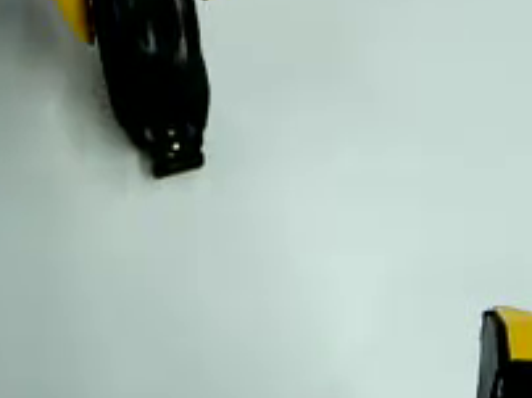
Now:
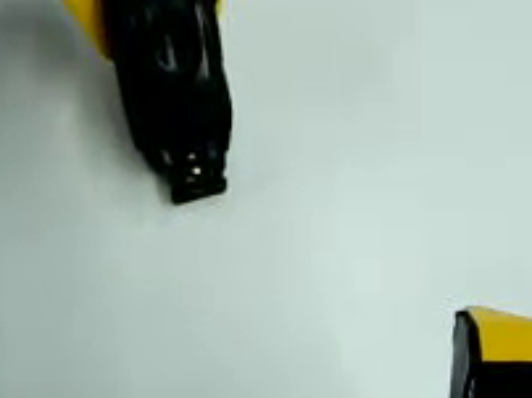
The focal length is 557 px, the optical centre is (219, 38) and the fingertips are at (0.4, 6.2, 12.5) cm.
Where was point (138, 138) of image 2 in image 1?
[121, 117]
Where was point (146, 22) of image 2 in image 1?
[128, 8]
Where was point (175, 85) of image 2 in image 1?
[155, 67]
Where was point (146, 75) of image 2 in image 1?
[128, 57]
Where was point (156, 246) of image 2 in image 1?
[139, 221]
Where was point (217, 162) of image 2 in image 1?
[195, 138]
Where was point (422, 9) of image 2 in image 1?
out of view
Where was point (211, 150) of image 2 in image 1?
[190, 127]
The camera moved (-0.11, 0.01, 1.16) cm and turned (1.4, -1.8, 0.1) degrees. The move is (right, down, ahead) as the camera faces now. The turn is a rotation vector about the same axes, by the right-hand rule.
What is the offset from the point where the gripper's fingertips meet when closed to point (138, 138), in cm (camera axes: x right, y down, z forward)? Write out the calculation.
In image 1: (121, 117)
Lens distortion: small
Corrected for the turn = (121, 117) rotated by (-1.4, 1.8, -0.1) degrees = (139, 131)
Parallax in y = 131 - 138 = -7 px, too small to triangulate
Estimated depth: about 24.1 cm
Right of the camera = (x - centre x) * depth / focal length = (138 - 219) * 24.1 / 557 = -3.5 cm
Down from the camera = (y - centre y) * depth / focal length = (138 - 38) * 24.1 / 557 = 4.3 cm
From the fingertips = (right, down, depth) - fingertips = (-3.5, 4.3, 24.1) - (0.4, 6.2, 12.5) = (-3.9, -1.9, 11.6) cm
If I closed now, would that point be between the fingertips? no
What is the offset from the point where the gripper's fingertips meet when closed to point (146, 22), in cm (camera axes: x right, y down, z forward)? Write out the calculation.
In image 1: (128, 8)
Lens distortion: small
Corrected for the turn = (128, 8) rotated by (-1.4, 1.8, -0.1) degrees = (146, 22)
Parallax in x = 146 - 146 = 0 px, too small to triangulate
Estimated depth: about 21.8 cm
Right of the camera = (x - centre x) * depth / focal length = (146 - 219) * 21.8 / 557 = -2.9 cm
Down from the camera = (y - centre y) * depth / focal length = (22 - 38) * 21.8 / 557 = -0.6 cm
From the fingertips = (right, down, depth) - fingertips = (-2.9, -0.6, 21.8) - (0.4, 6.2, 12.5) = (-3.3, -6.8, 9.3) cm
If I closed now, would that point be between the fingertips? no
